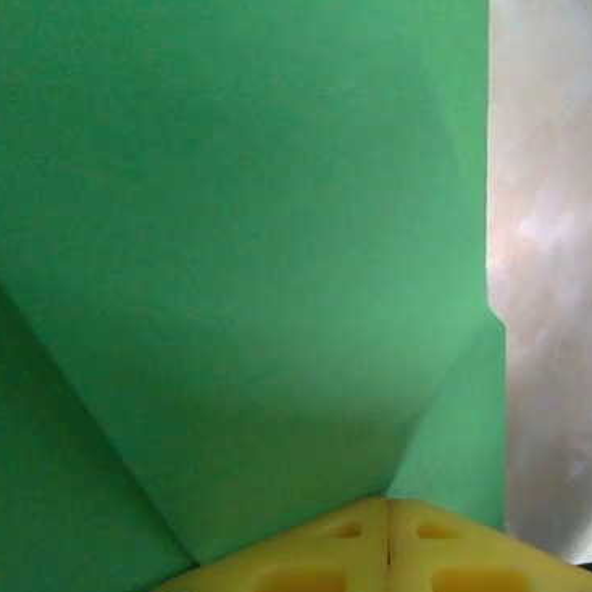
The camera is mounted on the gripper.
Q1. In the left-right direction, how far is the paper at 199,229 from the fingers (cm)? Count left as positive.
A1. 1.9

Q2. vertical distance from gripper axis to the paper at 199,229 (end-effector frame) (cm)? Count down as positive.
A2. -5.0

